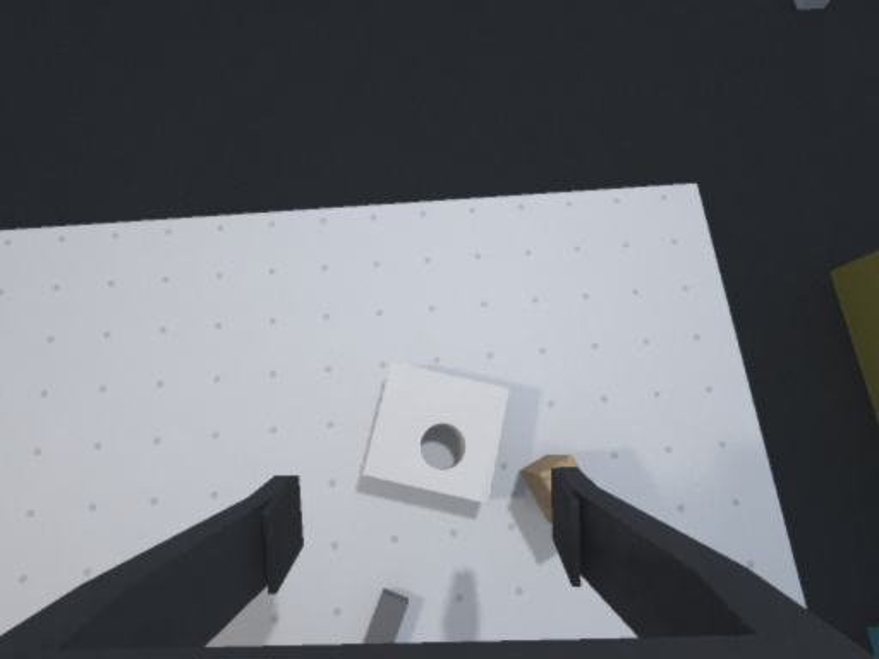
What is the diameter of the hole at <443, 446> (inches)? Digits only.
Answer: 0.9
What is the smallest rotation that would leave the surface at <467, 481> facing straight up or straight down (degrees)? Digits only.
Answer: 0
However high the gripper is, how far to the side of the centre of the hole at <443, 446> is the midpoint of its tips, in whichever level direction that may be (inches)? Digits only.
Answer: 0.9
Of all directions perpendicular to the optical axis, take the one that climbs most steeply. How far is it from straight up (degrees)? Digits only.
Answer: 75
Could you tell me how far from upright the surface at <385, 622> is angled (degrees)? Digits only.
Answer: 90
